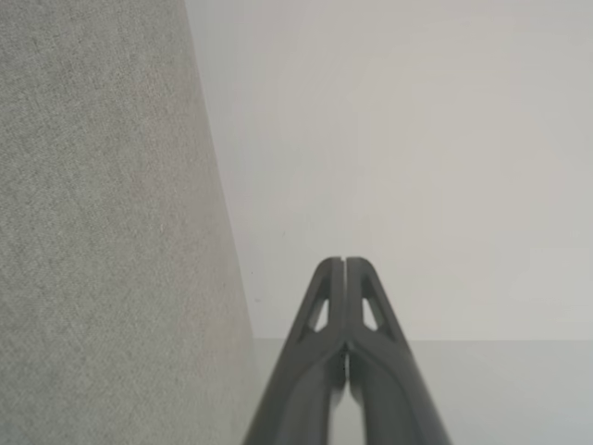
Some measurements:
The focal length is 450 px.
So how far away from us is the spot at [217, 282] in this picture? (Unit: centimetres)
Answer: 44.2
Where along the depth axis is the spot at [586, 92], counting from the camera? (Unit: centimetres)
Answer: 46.1
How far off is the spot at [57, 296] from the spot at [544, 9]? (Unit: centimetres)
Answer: 48.8
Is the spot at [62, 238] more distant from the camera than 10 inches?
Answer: no
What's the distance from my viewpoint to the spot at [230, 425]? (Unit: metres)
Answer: 0.446
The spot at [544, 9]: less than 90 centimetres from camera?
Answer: yes
